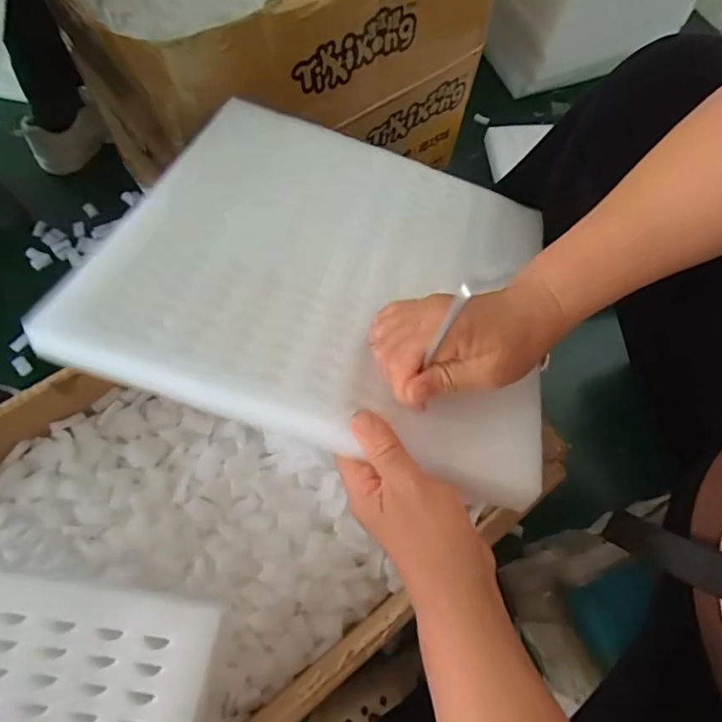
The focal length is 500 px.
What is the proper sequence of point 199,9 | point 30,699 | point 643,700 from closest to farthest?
point 30,699 < point 643,700 < point 199,9

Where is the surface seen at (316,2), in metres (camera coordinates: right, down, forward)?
(-0.045, -0.361, 0.504)

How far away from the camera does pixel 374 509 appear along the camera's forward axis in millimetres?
296

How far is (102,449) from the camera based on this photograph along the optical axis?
1.439ft

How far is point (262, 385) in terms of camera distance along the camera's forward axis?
0.33 metres

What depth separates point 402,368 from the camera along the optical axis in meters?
0.32

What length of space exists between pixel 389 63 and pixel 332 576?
0.59m

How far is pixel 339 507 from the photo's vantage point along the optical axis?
0.41 meters

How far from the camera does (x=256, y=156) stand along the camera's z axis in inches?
18.27

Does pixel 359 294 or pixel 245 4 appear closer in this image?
pixel 359 294

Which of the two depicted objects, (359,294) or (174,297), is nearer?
(174,297)

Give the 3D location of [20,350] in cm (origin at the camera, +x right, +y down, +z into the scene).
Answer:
(-51.1, -1.6, 74.8)

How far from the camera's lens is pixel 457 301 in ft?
0.89

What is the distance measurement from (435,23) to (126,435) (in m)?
0.61

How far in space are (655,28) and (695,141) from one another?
88.8cm

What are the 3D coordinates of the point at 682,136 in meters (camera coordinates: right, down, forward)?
(0.208, -0.146, 0.326)

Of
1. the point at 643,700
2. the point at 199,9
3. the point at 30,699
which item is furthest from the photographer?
the point at 199,9

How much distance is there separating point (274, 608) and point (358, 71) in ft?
1.93

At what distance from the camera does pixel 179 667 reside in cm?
30.5

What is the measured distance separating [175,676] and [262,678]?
0.10m

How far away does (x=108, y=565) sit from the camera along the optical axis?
39.2 centimetres

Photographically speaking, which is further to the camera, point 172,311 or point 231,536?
point 231,536

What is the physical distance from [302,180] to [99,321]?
232 millimetres
